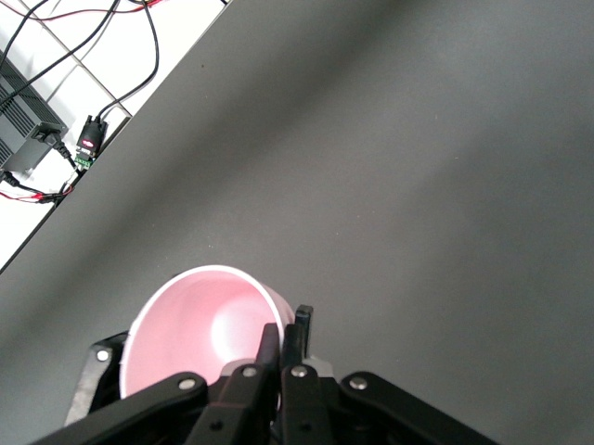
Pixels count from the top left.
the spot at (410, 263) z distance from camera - 54.8 centimeters
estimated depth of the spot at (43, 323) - 66.1 centimeters
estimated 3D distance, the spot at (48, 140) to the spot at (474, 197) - 68.9 centimeters
